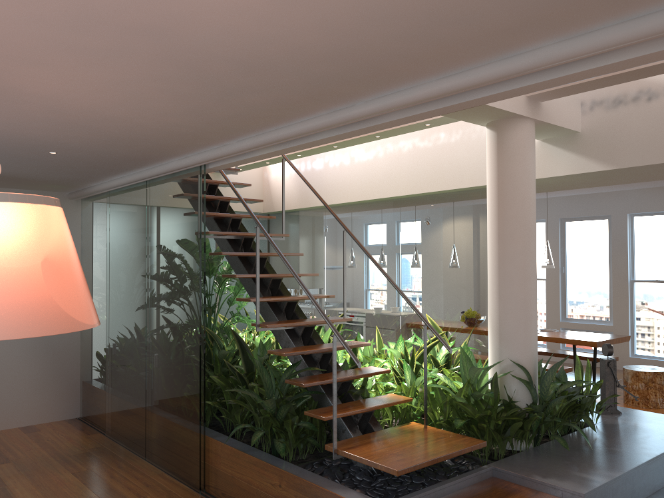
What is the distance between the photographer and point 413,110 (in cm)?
272

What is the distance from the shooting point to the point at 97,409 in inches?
227

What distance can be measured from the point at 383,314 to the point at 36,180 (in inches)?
140

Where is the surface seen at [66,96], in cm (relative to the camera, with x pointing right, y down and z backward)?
(-120, -69, -267)

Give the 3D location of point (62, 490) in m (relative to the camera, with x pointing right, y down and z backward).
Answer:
(-1.91, 1.70, -4.16)

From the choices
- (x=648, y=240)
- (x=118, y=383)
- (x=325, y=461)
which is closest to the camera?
(x=325, y=461)

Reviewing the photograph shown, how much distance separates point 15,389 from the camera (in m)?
5.78

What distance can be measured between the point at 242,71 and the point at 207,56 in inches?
7.6

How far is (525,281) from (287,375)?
1716mm

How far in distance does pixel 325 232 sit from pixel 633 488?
426cm

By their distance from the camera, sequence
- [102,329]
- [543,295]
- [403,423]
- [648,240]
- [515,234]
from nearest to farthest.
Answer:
1. [515,234]
2. [403,423]
3. [102,329]
4. [648,240]
5. [543,295]

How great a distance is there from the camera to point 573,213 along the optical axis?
9439 mm

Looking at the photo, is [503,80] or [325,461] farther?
[325,461]

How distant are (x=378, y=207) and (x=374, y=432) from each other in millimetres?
3043

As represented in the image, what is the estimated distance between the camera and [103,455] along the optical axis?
492cm

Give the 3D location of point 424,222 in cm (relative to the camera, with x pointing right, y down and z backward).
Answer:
(91, -26, -580)

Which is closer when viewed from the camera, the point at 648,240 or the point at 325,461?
the point at 325,461

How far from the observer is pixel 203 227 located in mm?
4176

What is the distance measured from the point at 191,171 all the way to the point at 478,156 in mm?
2470

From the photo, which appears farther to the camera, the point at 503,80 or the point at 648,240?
the point at 648,240

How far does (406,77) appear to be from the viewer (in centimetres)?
241

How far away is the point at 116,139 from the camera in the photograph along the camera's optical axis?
3.57 m

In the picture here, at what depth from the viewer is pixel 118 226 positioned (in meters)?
5.31
